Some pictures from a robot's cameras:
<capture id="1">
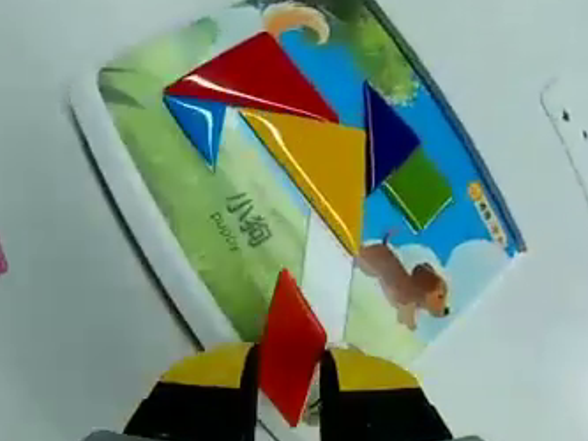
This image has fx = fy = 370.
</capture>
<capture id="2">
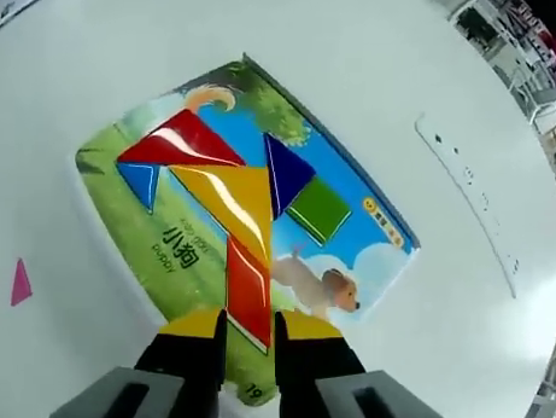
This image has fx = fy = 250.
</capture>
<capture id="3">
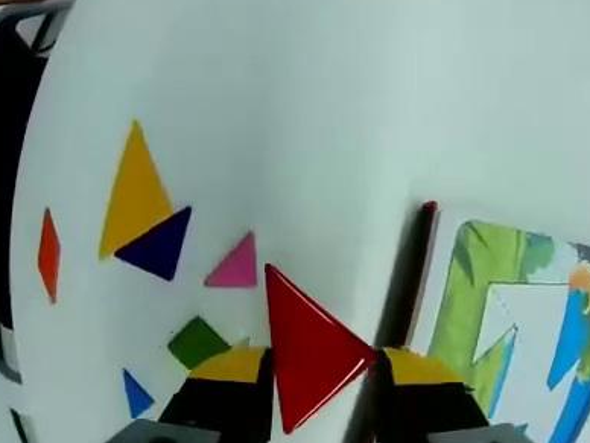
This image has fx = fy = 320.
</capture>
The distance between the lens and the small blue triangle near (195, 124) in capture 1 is 16cm.
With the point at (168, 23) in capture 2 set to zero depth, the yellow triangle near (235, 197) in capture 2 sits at -6cm.
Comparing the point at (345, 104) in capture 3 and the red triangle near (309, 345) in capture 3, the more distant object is the point at (345, 104) in capture 3.
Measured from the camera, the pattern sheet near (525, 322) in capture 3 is 13cm away.
